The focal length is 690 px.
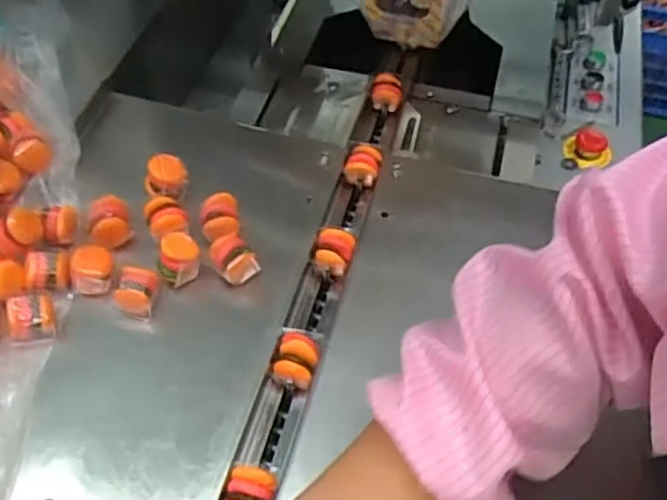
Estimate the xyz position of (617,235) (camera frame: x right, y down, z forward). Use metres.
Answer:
(0.125, -0.006, 0.306)

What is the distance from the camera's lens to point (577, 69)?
950mm

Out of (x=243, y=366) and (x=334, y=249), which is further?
(x=334, y=249)

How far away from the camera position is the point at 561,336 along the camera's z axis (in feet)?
1.075

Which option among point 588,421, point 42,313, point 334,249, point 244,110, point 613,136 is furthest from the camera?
point 613,136

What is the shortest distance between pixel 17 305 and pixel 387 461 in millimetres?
286

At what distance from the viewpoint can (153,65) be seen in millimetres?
841

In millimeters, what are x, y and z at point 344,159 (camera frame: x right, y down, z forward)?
(10, -82, 621)

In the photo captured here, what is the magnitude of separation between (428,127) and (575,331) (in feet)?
1.193

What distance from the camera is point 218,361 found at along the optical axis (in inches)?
19.49

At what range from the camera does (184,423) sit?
1.510 ft

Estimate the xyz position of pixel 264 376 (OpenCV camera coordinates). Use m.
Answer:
(-0.049, 0.090, 0.490)

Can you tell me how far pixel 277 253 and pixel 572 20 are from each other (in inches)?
21.77

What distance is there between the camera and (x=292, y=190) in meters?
0.879

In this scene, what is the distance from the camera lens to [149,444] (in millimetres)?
450

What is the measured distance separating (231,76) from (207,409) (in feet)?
1.960

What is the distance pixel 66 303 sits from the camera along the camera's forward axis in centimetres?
51.2

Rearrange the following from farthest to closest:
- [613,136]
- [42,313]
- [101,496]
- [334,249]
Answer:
[613,136]
[334,249]
[42,313]
[101,496]

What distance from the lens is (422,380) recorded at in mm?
343

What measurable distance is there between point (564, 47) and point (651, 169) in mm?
725

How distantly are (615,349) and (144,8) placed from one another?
23.77 inches

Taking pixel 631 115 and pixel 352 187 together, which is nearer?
pixel 352 187

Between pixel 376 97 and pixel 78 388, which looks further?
pixel 376 97
